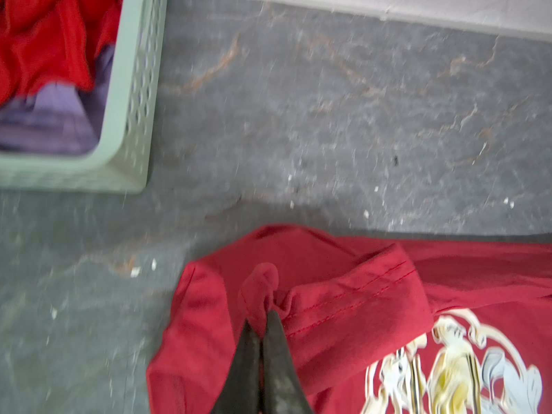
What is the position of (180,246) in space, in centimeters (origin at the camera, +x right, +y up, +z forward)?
(-7.8, -3.0, 18.6)

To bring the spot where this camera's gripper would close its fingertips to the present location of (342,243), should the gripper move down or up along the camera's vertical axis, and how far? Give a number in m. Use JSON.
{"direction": "up", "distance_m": 0.020}

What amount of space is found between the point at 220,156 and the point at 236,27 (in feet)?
0.451

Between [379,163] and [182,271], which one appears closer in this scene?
[182,271]

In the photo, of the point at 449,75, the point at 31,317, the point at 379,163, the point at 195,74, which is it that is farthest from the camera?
the point at 449,75

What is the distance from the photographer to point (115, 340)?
16.6 cm

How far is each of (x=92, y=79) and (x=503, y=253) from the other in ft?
1.312

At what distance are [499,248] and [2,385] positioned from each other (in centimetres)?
41.9

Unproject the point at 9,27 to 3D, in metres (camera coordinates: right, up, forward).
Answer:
(-0.183, 0.115, 0.143)

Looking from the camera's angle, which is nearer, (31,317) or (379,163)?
(31,317)

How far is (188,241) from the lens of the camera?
0.618ft

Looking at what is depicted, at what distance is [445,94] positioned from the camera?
10.85 inches

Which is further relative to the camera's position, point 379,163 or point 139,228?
point 379,163

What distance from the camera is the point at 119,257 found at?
176mm

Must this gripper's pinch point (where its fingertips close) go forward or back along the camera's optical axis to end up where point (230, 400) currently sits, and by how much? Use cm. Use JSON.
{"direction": "back", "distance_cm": 3.6}

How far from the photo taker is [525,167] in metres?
0.277

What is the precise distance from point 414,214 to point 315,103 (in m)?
0.142

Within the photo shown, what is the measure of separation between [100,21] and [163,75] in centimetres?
5.8

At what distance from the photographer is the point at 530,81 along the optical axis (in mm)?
308

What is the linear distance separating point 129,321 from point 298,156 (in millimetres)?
189

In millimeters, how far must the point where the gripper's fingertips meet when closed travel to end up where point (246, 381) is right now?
32

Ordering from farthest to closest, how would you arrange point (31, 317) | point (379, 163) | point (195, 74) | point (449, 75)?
1. point (449, 75)
2. point (379, 163)
3. point (195, 74)
4. point (31, 317)

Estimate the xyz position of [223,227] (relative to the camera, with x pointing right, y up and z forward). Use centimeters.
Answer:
(-4.6, -1.6, 19.6)

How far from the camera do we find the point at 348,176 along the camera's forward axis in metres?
0.229

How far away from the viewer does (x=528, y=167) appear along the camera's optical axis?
10.93 inches

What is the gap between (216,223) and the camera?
196 mm

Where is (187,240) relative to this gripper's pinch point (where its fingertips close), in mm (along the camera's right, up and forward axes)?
(-67, 22, 93)
